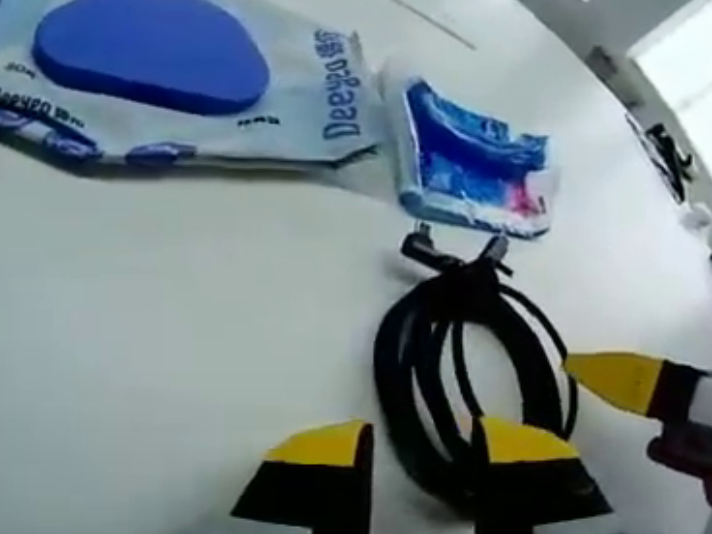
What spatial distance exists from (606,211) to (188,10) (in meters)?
0.440

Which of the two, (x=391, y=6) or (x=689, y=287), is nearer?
(x=391, y=6)

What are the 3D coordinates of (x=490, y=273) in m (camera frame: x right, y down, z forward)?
(0.059, 0.003, 0.172)

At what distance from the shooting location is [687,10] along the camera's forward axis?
158.8cm

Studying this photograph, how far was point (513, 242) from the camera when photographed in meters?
0.240

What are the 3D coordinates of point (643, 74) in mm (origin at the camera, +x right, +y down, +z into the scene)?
(1815, -1248, 1939)

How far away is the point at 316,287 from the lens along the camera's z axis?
14.7 centimetres

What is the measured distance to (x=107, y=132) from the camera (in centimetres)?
11.3

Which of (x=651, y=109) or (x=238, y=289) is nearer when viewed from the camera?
(x=238, y=289)

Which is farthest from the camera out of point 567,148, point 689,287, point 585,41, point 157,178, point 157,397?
point 585,41

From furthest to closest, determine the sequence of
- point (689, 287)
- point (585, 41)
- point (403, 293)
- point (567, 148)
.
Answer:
point (585, 41) > point (689, 287) > point (567, 148) > point (403, 293)

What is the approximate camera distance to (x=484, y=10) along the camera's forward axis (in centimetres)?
52.4

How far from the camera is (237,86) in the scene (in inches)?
5.94

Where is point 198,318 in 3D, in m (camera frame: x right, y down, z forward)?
(-0.049, 0.016, 0.118)

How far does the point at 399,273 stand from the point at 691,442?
0.162 meters

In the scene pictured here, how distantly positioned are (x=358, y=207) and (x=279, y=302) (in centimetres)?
6.1

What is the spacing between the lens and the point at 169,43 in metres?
0.138

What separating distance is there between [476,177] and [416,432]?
0.536 ft

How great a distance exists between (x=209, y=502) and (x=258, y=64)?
167mm

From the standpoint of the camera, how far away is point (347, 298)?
0.498 feet

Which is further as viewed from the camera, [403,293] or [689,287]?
[689,287]

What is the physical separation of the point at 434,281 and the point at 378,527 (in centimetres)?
9.8

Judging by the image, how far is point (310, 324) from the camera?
0.139m
